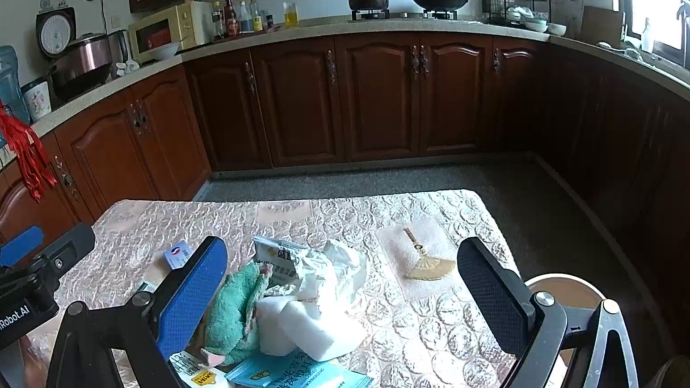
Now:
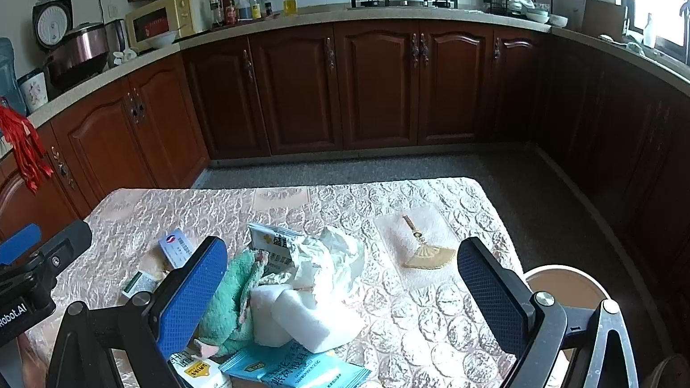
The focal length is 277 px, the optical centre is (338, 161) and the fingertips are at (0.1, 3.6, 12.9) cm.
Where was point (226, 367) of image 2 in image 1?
[232, 376]
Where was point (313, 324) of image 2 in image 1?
[317, 334]
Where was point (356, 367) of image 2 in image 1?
[359, 375]
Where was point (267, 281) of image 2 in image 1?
[272, 293]
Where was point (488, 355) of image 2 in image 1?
[487, 362]
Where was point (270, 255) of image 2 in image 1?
[275, 267]
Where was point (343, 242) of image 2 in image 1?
[345, 255]
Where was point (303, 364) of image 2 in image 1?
[307, 372]
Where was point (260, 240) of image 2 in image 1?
[265, 253]
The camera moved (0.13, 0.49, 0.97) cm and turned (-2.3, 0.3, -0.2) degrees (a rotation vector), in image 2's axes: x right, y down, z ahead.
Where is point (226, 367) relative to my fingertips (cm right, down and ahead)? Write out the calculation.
Same point in image 1: (232, 376)
Lens distortion: too large to triangulate
Depth ≈ 19.4 cm
Right of the camera ≈ -10.7 cm
Down from the camera ≈ 19.8 cm
From the fingertips = (right, down, depth) − fingertips = (-10.7, 19.8, 19.4) − (0.1, 3.6, 12.9) = (-10.8, 16.2, 6.5) cm
Between the fingers? no
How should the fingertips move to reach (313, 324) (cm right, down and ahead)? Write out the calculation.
Same point in image 1: (317, 334)
Lens distortion: too large to triangulate
Depth ≈ 19.3 cm
Right of the camera ≈ -2.0 cm
Down from the camera ≈ 13.0 cm
From the fingertips = (right, down, depth) − fingertips = (-2.0, 13.0, 19.3) − (0.1, 3.6, 12.9) = (-2.1, 9.4, 6.4) cm
Between the fingers? no
